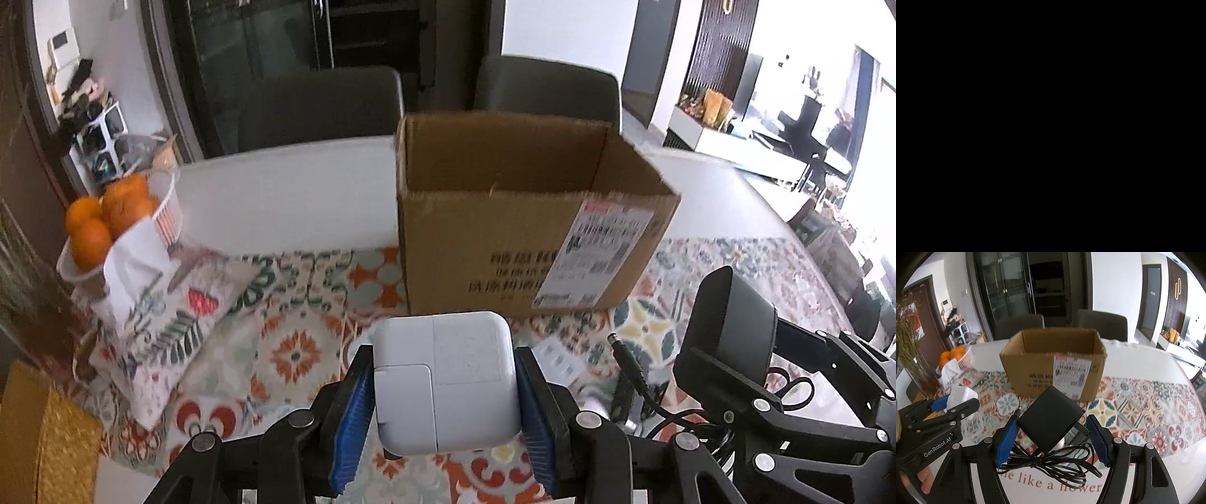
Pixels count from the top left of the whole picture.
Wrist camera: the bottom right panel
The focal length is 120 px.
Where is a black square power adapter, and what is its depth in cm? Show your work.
Pixel: (1051, 419)
Opposite edges: (1032, 403), (1066, 434)
Size in pixels = sqrt((1066 - 1032)**2 + (434 - 403)**2) = 46 px
True size ~ 4.0 cm
Distance = focal length * true size / size in pixels = 120 * 4.0 / 46 = 10.4 cm
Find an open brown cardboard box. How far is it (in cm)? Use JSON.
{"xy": [1055, 370], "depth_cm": 25.4}
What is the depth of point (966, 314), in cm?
126.6
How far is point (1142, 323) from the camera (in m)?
2.434
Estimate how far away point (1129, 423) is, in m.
0.264
